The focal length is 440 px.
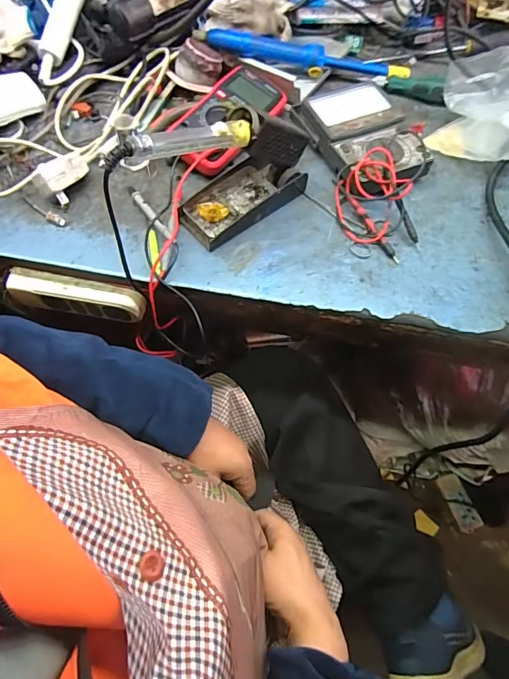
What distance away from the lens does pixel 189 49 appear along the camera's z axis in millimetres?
642

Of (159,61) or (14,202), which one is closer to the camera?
(14,202)

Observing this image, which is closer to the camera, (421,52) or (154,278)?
(154,278)

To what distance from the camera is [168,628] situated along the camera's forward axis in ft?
0.80

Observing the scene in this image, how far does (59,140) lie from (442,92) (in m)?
0.56

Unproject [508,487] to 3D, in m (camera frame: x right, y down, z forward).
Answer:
(0.646, 0.379, 1.153)

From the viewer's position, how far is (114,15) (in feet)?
2.13

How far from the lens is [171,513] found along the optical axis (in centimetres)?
29.8

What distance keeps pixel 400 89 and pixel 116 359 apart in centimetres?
59.4

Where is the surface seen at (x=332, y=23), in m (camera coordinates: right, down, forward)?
(0.123, -0.504, 0.724)

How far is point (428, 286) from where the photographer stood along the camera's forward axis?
21.00 inches

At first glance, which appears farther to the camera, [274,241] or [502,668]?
[502,668]

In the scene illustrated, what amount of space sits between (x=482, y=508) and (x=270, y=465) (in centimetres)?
83.5

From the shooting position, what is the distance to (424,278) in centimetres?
53.9

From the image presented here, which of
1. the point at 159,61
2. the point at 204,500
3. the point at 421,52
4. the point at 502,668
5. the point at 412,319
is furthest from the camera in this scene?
the point at 502,668

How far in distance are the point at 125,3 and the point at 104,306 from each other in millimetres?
440

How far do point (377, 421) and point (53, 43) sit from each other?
106.7 cm

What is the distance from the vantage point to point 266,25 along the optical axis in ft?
2.25

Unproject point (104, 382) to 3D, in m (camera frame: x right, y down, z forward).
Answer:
(-0.155, 0.045, 0.444)

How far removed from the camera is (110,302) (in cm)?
55.1

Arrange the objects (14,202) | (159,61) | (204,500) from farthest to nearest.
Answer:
(159,61) → (14,202) → (204,500)

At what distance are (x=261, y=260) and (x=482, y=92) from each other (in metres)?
0.38

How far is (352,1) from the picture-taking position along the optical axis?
0.71 metres
